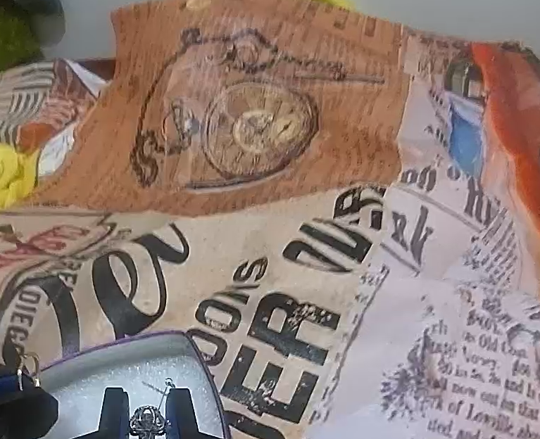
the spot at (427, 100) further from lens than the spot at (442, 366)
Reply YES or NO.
YES
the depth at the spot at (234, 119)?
It's roughly 0.481 metres from the lens.
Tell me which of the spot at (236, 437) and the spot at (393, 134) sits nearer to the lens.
The spot at (236, 437), I think.
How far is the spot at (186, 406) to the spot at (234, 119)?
0.410 metres
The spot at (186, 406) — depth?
I'd estimate 0.104 metres.
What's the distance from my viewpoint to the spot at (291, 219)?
The depth is 0.274 metres.
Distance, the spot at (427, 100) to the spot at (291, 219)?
Somewhere around 0.283 metres.
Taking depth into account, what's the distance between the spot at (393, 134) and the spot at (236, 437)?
approx 0.317 metres
